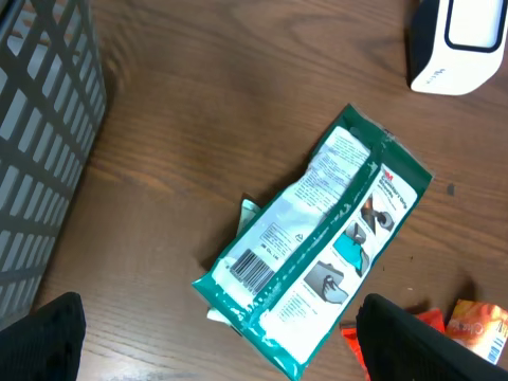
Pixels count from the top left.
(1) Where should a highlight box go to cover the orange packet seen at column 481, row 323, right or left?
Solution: Right
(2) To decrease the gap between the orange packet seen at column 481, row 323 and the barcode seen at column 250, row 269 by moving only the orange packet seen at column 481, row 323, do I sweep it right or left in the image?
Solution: Left
